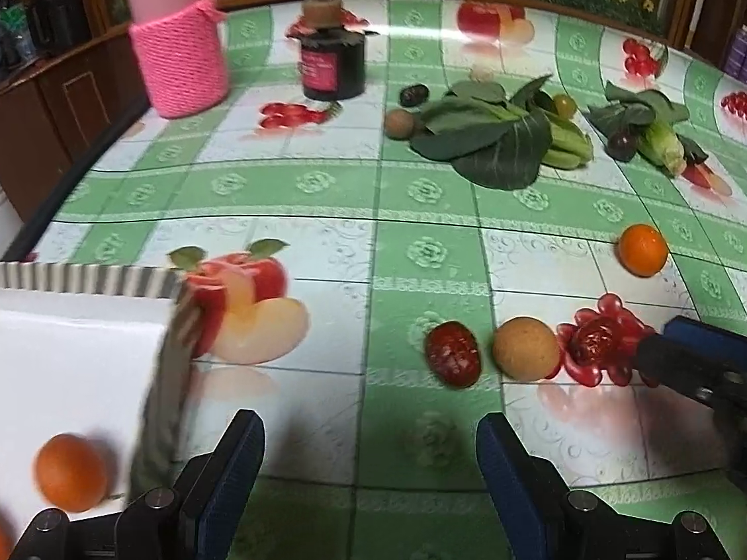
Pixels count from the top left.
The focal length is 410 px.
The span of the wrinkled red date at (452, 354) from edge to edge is 2.0 centimeters.
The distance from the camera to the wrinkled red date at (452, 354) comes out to 15.5 centimeters.
